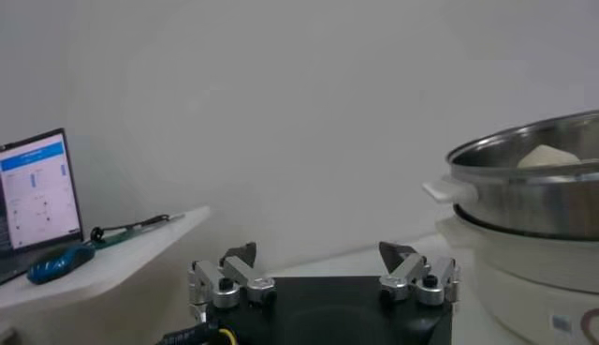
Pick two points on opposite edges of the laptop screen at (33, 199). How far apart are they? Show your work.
Physical span ≈ 24.1 cm
Edge pixels: (23, 140), (42, 245)
Apparent span = √((42 - 23)² + (245 - 140)²) = 107 px
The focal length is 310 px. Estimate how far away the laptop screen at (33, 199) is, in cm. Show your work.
Distance from the camera = focal length × physical span / apparent span = 310 × 24.1 / 107 = 69.8 cm
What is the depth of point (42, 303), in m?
0.366
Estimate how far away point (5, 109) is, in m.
0.825
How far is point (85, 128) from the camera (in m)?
0.804
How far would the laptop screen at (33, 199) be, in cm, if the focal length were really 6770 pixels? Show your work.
Distance from the camera = focal length × physical span / apparent span = 6770 × 24.1 / 107 = 1524.8 cm
